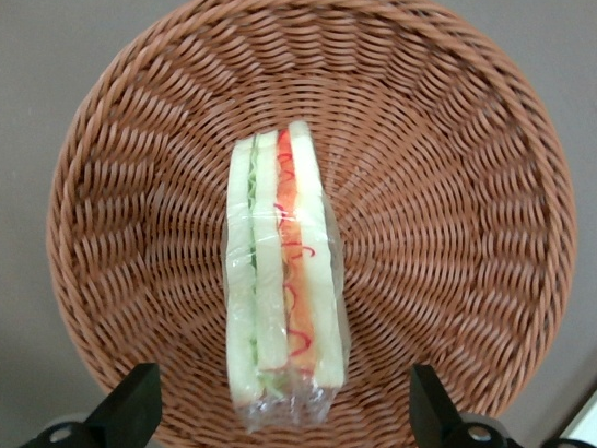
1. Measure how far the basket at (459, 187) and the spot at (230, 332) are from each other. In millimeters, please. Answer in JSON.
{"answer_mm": 172}
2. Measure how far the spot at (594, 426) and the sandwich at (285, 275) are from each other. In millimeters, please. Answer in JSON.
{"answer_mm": 278}
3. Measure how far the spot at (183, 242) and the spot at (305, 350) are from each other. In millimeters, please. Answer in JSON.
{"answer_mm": 139}
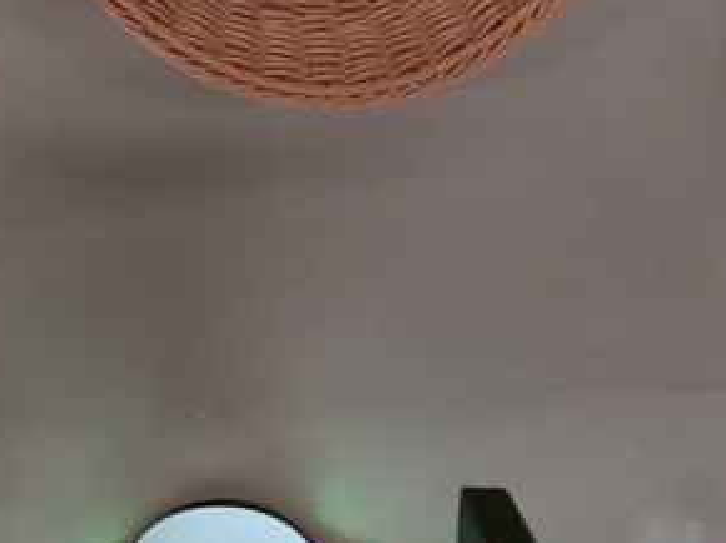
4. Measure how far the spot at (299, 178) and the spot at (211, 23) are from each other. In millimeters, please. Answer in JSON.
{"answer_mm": 122}
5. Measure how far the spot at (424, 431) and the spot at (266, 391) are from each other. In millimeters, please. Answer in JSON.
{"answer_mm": 115}
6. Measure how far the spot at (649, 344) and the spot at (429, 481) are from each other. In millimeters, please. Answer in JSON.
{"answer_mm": 183}
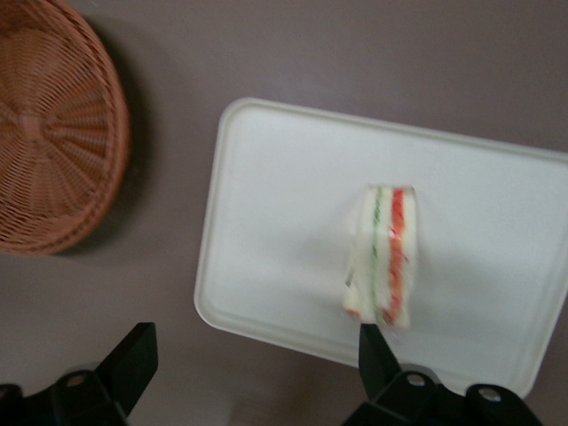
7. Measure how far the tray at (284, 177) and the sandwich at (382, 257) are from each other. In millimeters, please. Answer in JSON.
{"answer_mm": 136}
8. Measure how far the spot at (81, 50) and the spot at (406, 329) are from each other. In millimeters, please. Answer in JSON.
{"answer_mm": 475}
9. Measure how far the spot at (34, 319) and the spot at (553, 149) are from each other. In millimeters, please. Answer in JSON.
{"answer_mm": 655}
